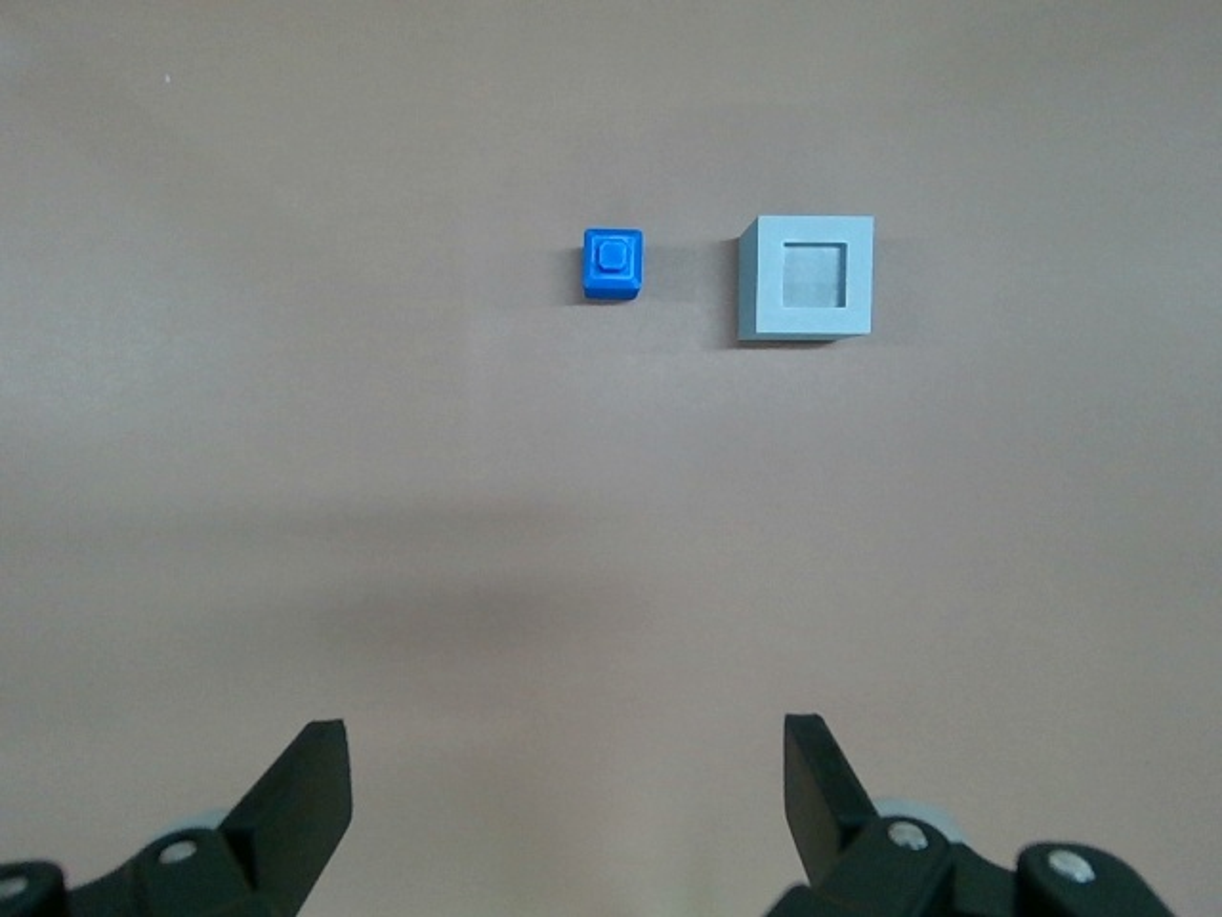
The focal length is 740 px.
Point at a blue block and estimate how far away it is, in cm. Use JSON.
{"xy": [804, 266], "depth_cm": 58.0}
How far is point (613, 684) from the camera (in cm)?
66.6
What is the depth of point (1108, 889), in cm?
8.4
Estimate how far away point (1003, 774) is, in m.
0.684
